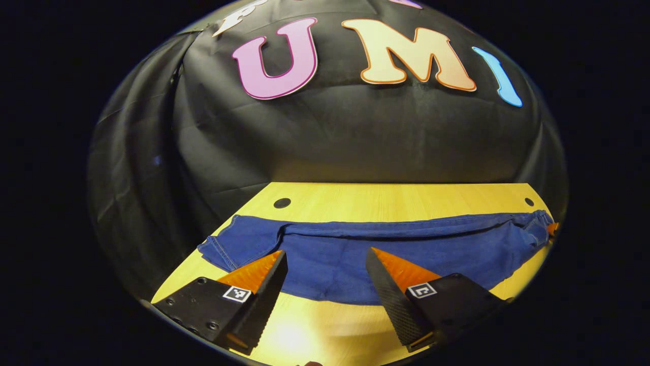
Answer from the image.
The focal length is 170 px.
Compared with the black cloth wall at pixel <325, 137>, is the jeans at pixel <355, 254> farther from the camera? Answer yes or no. no
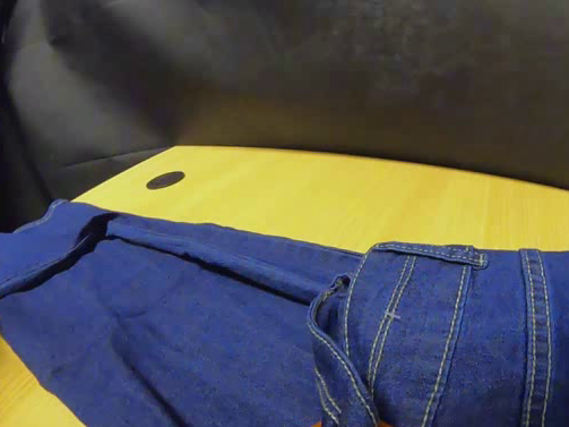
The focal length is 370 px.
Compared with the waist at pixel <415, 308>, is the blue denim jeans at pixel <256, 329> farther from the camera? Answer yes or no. yes
